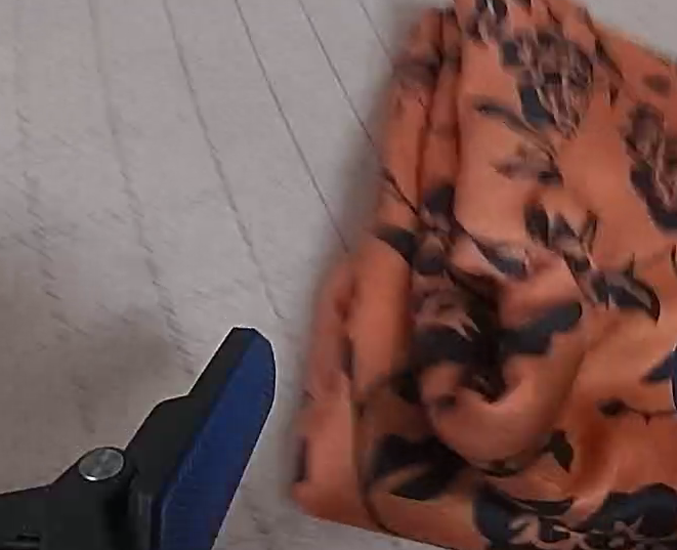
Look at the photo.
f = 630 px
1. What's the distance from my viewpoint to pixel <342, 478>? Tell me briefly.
Judging by eye, pixel <342, 478> is 17.5 centimeters from the camera.
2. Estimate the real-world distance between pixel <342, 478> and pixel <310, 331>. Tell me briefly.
The distance from pixel <342, 478> to pixel <310, 331> is 5.7 centimeters.
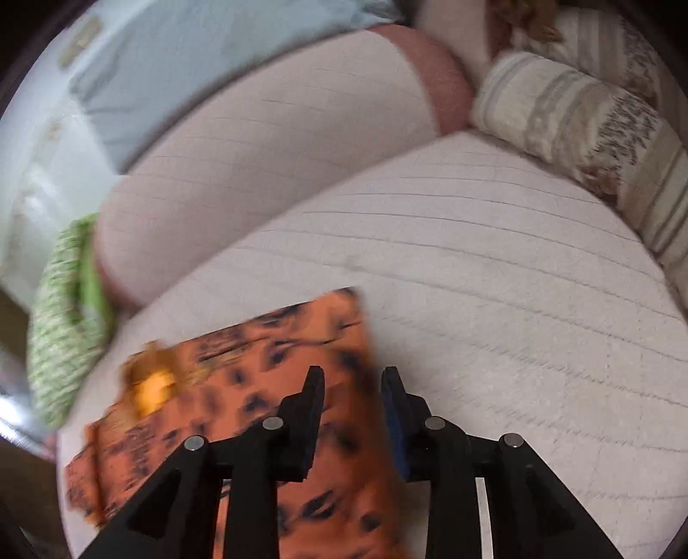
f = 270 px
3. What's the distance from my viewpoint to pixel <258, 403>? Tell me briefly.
Judging by eye, pixel <258, 403> is 16.4 centimeters from the camera.
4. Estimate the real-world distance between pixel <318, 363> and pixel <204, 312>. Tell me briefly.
The distance from pixel <318, 363> to pixel <204, 312> is 19.4 centimeters.
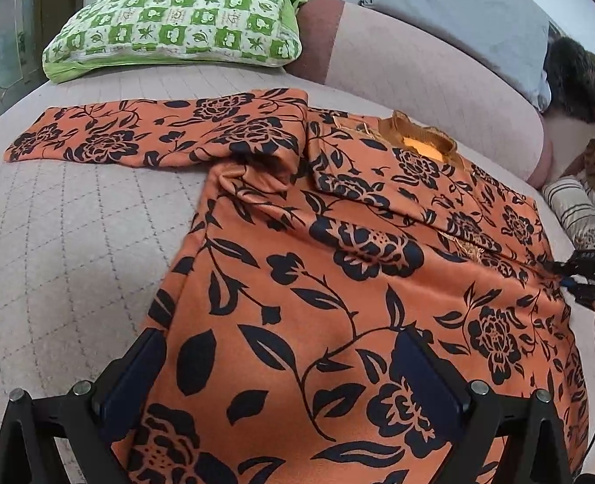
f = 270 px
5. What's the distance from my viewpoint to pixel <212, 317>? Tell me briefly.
Judging by eye, pixel <212, 317> is 13.2 centimeters from the camera.
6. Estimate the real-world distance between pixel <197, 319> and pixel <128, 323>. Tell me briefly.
The distance from pixel <197, 319> to pixel <128, 323> is 4.1 centimeters.
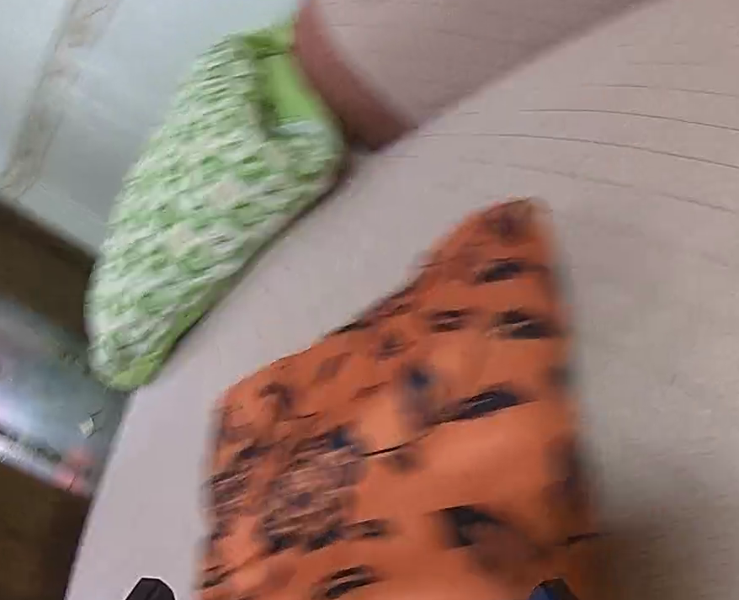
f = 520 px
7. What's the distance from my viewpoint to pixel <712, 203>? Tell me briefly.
Judging by eye, pixel <712, 203> is 23.3 centimeters from the camera.
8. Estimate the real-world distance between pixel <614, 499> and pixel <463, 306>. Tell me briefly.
The distance from pixel <614, 499> to pixel <463, 306> is 11.4 centimeters.
